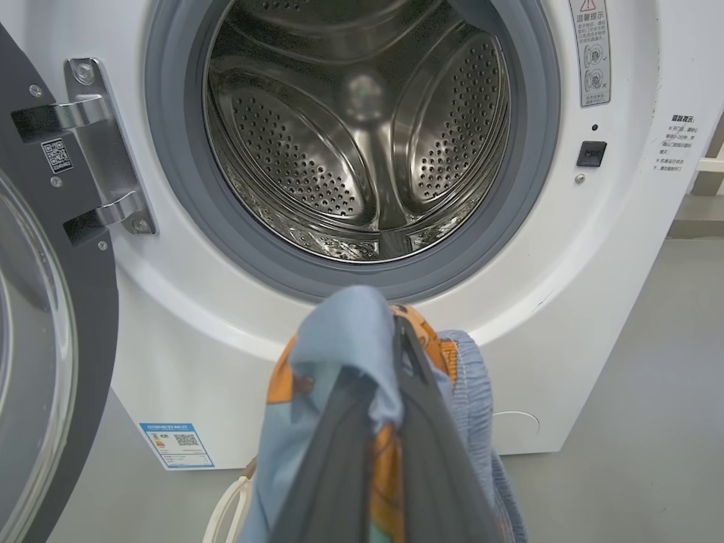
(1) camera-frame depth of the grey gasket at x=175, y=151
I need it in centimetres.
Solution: 30.4 centimetres.
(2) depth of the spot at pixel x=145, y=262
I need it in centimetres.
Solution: 35.9 centimetres.
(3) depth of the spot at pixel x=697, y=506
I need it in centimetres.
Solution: 45.4 centimetres.
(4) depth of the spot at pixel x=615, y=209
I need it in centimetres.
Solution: 31.4 centimetres.
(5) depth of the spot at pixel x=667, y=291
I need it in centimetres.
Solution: 85.6 centimetres.
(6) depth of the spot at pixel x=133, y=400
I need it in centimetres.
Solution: 43.7 centimetres.
